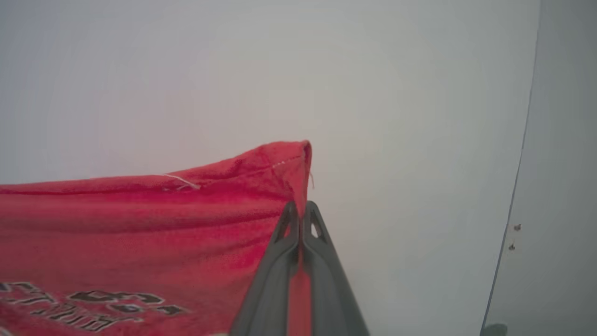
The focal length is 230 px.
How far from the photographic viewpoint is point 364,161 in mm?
366

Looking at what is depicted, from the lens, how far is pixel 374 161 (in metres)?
0.365

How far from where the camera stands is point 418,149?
36.2 cm

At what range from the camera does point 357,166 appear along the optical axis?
0.366 m

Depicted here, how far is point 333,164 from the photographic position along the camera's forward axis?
0.364m

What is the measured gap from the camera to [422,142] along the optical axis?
1.185ft

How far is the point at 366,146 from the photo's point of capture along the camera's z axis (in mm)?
364

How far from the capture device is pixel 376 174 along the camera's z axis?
1.204 ft
